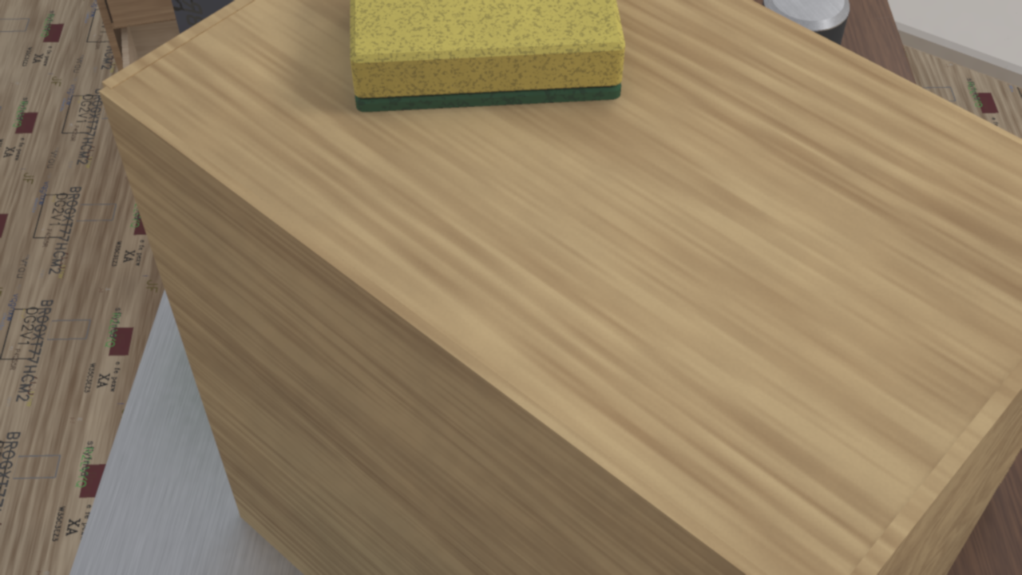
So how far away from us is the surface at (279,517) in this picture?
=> It's roughly 652 millimetres from the lens.
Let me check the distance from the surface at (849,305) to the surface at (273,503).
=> Straight line: 347 millimetres.
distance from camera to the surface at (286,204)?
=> Its depth is about 429 millimetres.
